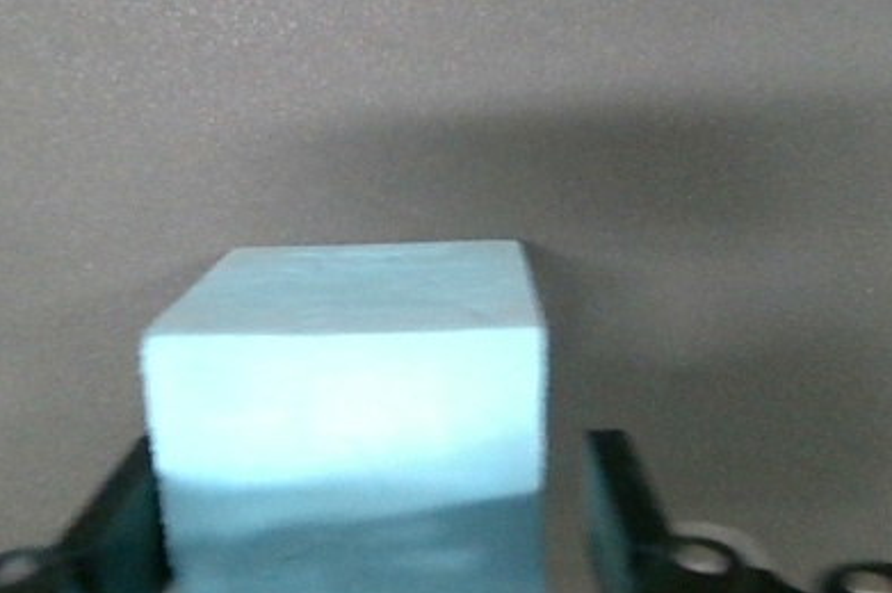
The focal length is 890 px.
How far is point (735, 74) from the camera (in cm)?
18.0
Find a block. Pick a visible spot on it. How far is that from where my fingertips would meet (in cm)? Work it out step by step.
Where the fingertips would meet: pixel (387, 506), depth ≈ 16.4 cm
Block: pixel (347, 395), depth ≈ 12.9 cm
Forward = object depth - fingertip depth = 12.9 - 16.4 = -3.5 cm
Right of the fingertips ≈ -0.3 cm
Down from the fingertips ≈ -3.0 cm
Straight-line distance = √(forward² + right² + down²) = √((-3.5)² + (-0.3)² + (-3.0)²) = 4.6 cm
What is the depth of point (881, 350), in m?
0.19
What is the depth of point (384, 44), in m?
0.18
